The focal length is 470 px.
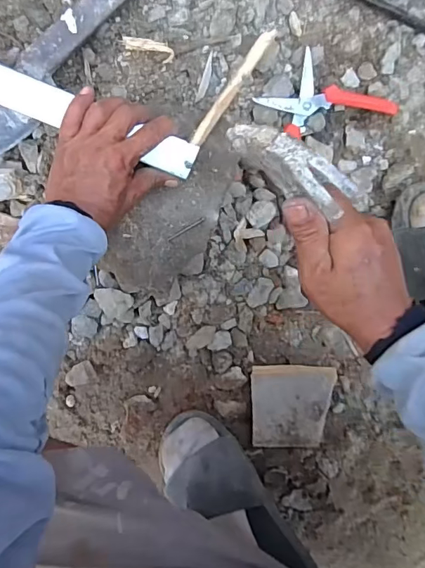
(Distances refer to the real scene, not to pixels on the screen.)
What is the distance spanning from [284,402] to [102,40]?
1.569 feet

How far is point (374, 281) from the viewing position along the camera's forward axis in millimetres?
350

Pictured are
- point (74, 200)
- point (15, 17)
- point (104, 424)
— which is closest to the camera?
point (74, 200)

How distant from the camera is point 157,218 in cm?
48.6

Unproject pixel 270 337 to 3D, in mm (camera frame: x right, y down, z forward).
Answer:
(69, 65, 630)

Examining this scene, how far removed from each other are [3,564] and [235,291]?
427 mm

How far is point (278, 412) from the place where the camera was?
2.045 ft

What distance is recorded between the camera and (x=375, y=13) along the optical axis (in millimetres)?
538

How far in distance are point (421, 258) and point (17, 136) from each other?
48.7 cm

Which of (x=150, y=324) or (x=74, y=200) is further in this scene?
(x=150, y=324)

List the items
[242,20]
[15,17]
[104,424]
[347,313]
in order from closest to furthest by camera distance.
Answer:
1. [347,313]
2. [15,17]
3. [242,20]
4. [104,424]

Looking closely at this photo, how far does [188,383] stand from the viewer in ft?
2.062

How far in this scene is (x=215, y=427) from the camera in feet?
2.035

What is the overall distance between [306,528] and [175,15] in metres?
0.643

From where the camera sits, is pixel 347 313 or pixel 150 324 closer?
pixel 347 313

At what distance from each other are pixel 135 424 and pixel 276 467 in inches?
7.47

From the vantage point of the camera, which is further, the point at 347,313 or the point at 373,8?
the point at 373,8

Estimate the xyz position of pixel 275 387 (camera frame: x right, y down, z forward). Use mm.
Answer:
(72, 123, 616)

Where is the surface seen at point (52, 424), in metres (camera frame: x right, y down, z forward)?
(-0.214, 0.180, 0.615)

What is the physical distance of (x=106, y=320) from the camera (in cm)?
58.2

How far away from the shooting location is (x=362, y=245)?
0.345 meters

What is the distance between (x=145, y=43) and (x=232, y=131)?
0.670 feet

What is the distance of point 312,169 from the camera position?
0.300 meters
